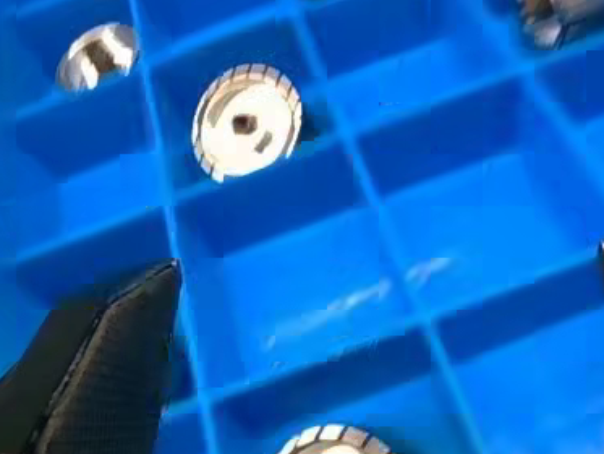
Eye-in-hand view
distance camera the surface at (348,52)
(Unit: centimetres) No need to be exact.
About 22 cm from the camera.
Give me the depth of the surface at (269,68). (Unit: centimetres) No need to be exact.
Approximately 20 cm.
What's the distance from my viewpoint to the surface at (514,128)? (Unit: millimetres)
Looks like 185 mm.
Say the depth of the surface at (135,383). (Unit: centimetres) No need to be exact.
I'd say 8 cm.
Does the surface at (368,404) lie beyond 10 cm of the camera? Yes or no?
yes
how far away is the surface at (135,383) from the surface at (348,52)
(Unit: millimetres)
Somewhere around 162 mm.
